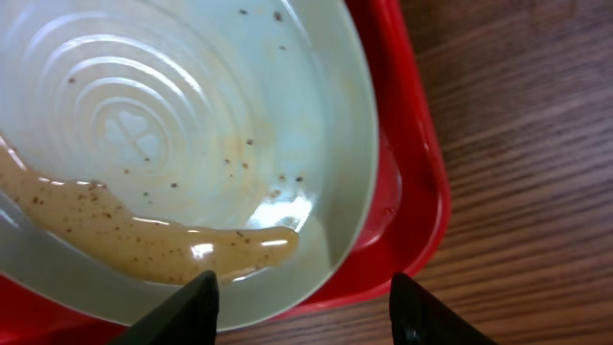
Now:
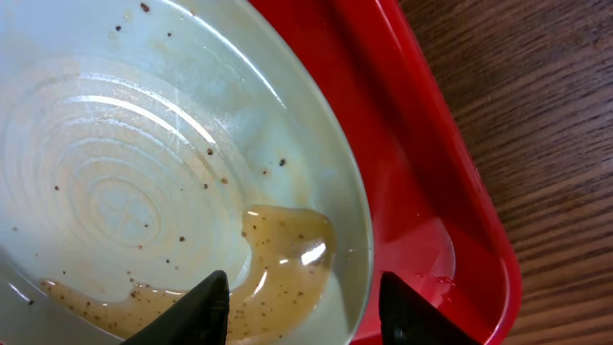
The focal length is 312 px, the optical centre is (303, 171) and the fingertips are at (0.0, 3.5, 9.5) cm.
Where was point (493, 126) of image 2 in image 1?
[445, 72]
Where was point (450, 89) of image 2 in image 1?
[415, 34]
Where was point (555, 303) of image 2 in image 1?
[475, 236]
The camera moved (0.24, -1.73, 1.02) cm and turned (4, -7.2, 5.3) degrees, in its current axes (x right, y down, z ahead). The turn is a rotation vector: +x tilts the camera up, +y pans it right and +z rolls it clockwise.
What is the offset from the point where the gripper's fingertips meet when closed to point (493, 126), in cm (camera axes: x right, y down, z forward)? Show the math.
In image 1: (445, 72)
Lens distortion: small
With the camera's turn undone = (445, 72) rotated by (-4, 7.2, -5.3) degrees = (482, 75)
Parallax in y = 75 − 126 = -51 px
Pixels from centre = 75 − 171 = -96 px
Depth = (focal length × move down − pixels from centre × move ahead) / parallax = (312 × (-1.73) − (-96) × 1.02) / (-51) = (-539.76 − (-97.92)) / (-51) = -441.84 / (-51) = 8.7 cm
Right of the camera = (x − centre x) × depth / focal length = (493 − 303) × 8.7 / 312 = 5.3 cm
Down from the camera = (y − centre y) × depth / focal length = (126 − 171) × 8.7 / 312 = -1.3 cm
Offset = (right, down, depth) − fingertips = (5.3, -1.3, 8.7) − (0.0, 3.5, 9.5) = (5.3, -4.8, -0.8) cm
If I closed now, would that point be between the fingertips? no
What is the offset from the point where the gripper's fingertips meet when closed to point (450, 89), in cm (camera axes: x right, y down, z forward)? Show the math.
In image 1: (415, 34)
Lens distortion: small
With the camera's turn undone = (415, 34) rotated by (-4, 7.2, -5.3) degrees = (445, 41)
Parallax in y = 41 − 89 = -48 px
Pixels from centre = 41 − 171 = -130 px
Depth = (focal length × move down − pixels from centre × move ahead) / parallax = (312 × (-1.73) − (-130) × 1.02) / (-48) = (-539.76 − (-132.6)) / (-48) = -407.16 / (-48) = 8.5 cm
Right of the camera = (x − centre x) × depth / focal length = (450 − 303) × 8.5 / 312 = 4.0 cm
Down from the camera = (y − centre y) × depth / focal length = (89 − 171) × 8.5 / 312 = -2.2 cm
Offset = (right, down, depth) − fingertips = (4.0, -2.2, 8.5) − (0.0, 3.5, 9.5) = (4.0, -5.7, -1.0) cm
If I closed now, would that point be between the fingertips? no
